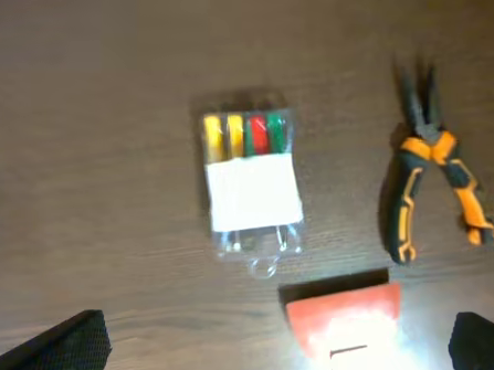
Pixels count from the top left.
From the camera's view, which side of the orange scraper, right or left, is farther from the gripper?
right
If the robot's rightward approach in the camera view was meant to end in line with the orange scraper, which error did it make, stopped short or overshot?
stopped short
